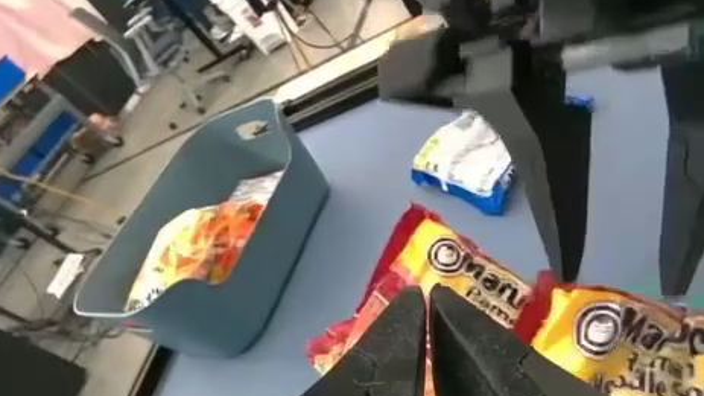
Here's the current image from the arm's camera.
**Question:** How far is the spot at (199, 87) away from the spot at (53, 200), in feet?
**Answer:** 5.1

**Question:** How far is the spot at (108, 160) away from the spot at (289, 105), in feet?
**Answer:** 15.4

**Question:** How far is the spot at (175, 83) away from the spot at (438, 238), in feet?
**Answer:** 17.8

**Question:** Is the spot at (168, 311) less than 1 ft out from the lens?
**Answer:** No

**Question:** Check: the spot at (438, 238) nearer than 0.44 ft to camera?
**Answer:** No

**Question:** Distance of the spot at (199, 87) from the lens, in feet?
**Answer:** 15.2

**Question:** I'd like the distance from the camera to the spot at (108, 160). (in feet)
**Answer:** 16.1

